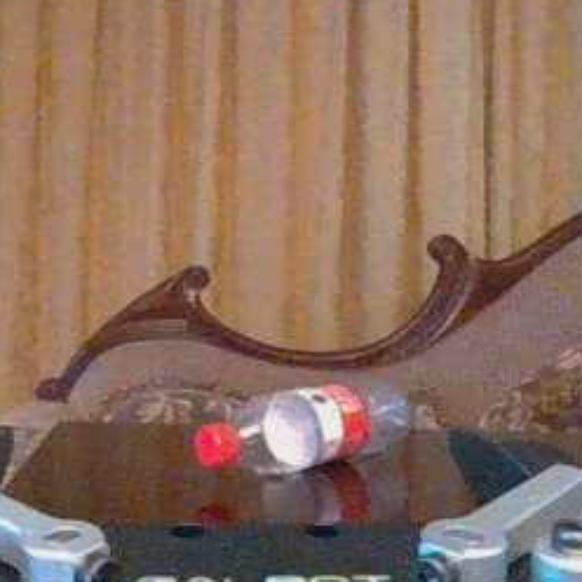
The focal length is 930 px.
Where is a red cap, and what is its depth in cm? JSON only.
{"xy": [217, 442], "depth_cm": 67.7}
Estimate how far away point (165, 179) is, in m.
2.584
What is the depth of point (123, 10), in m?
2.590
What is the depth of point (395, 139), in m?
2.533
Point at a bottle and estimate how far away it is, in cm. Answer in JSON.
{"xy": [285, 430], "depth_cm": 73.0}
